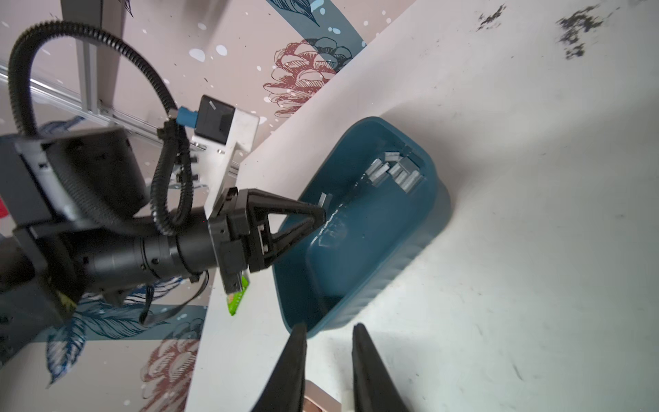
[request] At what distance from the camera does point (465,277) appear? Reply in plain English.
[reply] It's about 0.212 m away.
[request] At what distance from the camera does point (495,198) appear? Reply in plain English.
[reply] It's about 0.213 m away.
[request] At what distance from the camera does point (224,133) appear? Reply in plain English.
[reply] It's about 0.189 m away.
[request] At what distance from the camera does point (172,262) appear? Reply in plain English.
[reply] It's about 0.190 m away.
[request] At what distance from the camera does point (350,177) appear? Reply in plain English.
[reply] It's about 0.340 m away.
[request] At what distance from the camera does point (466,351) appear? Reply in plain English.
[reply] It's about 0.196 m away.
